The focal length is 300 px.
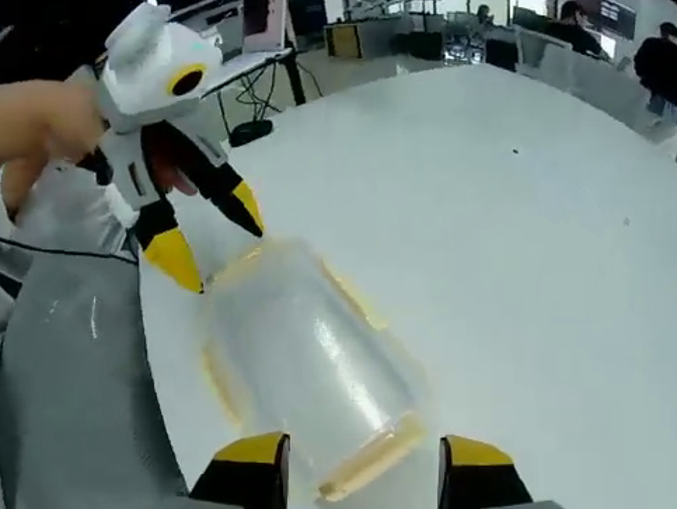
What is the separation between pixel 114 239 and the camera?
608mm

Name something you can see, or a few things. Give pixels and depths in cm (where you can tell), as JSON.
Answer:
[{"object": "laptop", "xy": [265, 13]}, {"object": "container", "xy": [306, 349], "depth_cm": 24.7}, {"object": "grey mesh chair", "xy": [76, 398]}]

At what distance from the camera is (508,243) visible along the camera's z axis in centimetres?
28.0

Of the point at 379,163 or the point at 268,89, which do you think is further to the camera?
the point at 268,89

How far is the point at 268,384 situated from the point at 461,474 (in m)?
0.198

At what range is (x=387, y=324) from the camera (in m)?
0.248

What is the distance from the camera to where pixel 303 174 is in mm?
433

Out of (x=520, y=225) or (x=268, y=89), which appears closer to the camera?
(x=520, y=225)

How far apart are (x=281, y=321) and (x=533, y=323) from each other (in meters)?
0.235

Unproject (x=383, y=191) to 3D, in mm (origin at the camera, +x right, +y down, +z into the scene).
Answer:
(56, -81, 369)

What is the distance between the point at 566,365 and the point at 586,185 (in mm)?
304

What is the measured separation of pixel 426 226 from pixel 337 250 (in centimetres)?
10.2

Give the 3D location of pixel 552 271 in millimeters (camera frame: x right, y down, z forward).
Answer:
(219, 11, 245)

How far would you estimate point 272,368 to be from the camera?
0.242m

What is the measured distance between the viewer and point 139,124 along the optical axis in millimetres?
158

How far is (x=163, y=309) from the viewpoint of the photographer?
12.48 inches

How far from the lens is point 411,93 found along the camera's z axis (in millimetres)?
610

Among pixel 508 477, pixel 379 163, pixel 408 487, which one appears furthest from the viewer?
pixel 379 163
